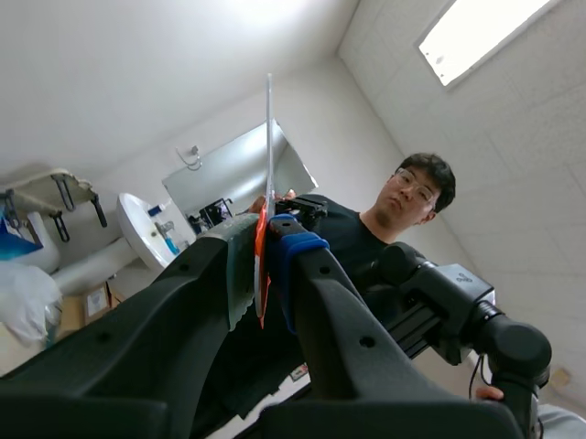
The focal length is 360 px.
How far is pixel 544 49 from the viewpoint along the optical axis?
1267mm

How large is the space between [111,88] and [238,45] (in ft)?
2.05

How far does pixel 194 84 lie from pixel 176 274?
78.04 inches

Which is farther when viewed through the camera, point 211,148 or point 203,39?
point 211,148

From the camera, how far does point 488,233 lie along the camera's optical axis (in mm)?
2127

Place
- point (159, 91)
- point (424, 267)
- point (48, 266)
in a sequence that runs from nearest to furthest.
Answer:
point (424, 267) < point (159, 91) < point (48, 266)

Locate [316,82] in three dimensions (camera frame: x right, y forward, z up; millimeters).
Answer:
(118, 2404, 908)

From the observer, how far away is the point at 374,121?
2445 mm

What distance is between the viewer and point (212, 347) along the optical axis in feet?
0.31

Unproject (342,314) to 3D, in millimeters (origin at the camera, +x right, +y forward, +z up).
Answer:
(9, 72, -19)

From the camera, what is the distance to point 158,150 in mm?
2289

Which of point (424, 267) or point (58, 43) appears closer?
point (424, 267)

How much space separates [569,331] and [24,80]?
9.294 feet

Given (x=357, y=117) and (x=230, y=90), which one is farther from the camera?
(x=357, y=117)

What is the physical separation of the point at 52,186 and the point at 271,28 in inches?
54.55

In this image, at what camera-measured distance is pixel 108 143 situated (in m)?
1.91

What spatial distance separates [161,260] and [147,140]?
0.72 meters

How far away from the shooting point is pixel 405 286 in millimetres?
735

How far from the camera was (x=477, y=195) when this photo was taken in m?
2.02

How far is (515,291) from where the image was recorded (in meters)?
2.21

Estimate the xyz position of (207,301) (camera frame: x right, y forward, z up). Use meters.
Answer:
(-0.022, 0.088, -0.021)

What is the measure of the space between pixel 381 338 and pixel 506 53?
1681 mm

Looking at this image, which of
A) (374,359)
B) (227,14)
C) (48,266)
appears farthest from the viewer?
(48,266)
